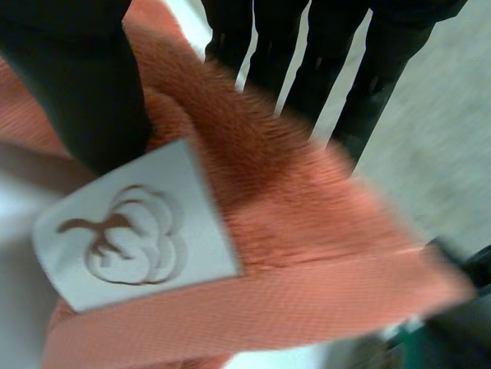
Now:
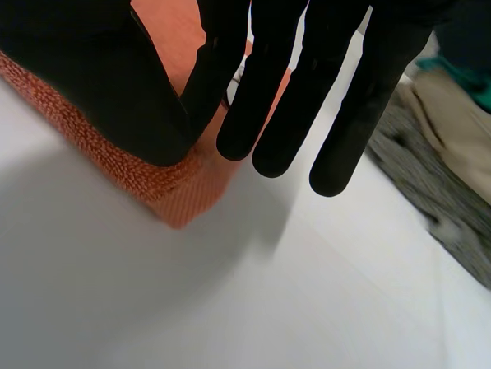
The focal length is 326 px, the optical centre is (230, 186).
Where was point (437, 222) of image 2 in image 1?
out of view
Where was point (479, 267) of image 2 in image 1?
out of view
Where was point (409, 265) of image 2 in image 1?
out of view
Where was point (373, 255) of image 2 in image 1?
out of view
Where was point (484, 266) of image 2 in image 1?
out of view
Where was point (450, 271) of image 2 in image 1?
out of view
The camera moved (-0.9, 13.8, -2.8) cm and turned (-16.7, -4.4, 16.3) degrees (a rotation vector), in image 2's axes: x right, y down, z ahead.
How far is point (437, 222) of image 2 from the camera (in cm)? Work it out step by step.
In image 1: out of view, so can't triangulate
Depth ≈ 26.1 cm
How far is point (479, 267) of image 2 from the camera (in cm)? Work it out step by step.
In image 1: out of view, so can't triangulate
Depth ≈ 25.0 cm
